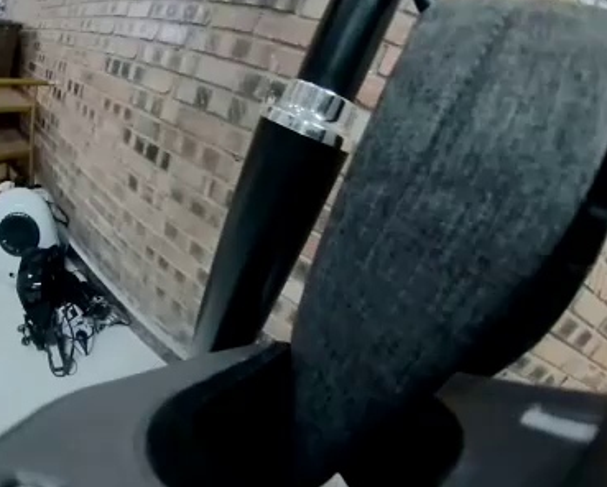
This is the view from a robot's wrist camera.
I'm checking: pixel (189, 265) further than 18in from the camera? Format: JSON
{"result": true}
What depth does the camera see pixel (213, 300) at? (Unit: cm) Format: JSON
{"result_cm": 14.6}
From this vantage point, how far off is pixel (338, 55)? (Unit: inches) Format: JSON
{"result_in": 3.5}
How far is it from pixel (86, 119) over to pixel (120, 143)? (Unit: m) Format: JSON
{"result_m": 0.259}
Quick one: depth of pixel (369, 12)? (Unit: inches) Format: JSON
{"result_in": 3.1}
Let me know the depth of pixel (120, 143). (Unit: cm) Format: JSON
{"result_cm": 59.7}
